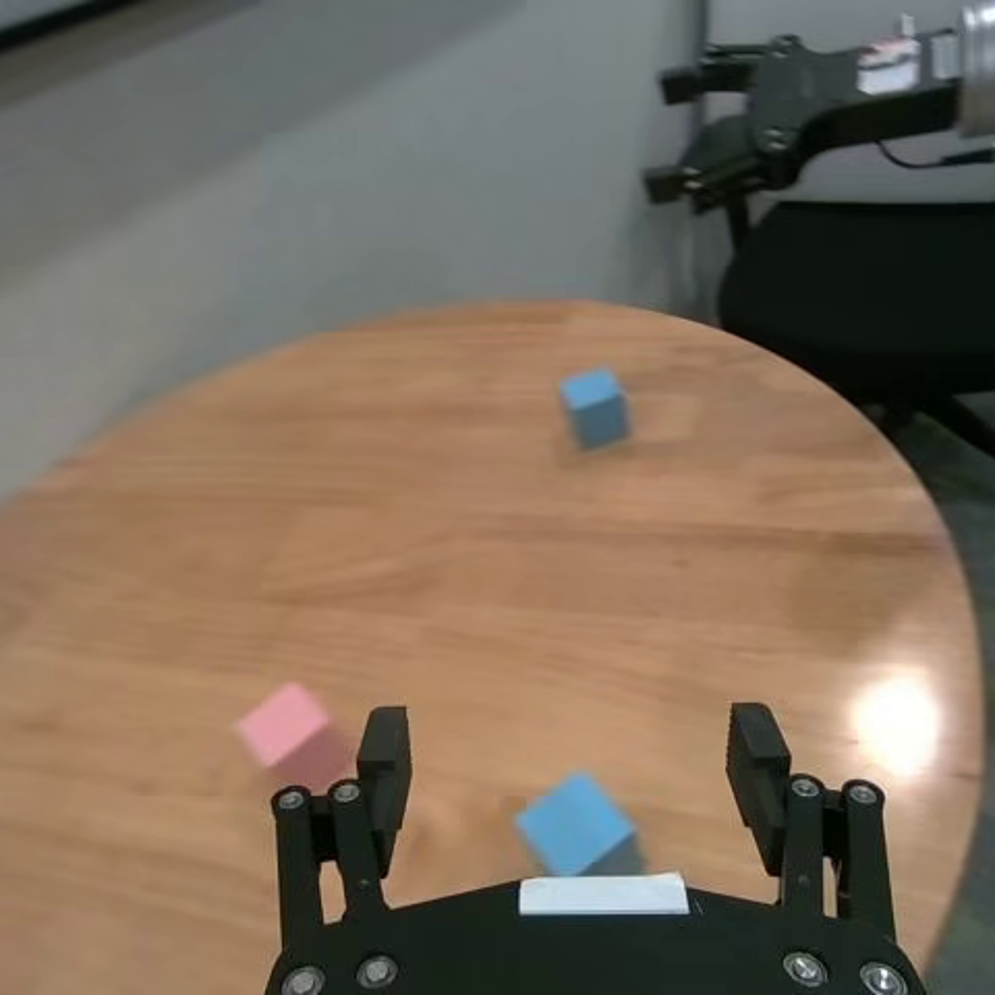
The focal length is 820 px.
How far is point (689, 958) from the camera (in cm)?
9.7
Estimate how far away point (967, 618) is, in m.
0.334
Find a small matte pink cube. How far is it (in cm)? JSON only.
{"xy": [289, 734], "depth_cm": 32.3}
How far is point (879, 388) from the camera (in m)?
1.059
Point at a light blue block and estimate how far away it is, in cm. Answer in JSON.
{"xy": [575, 830], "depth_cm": 26.9}
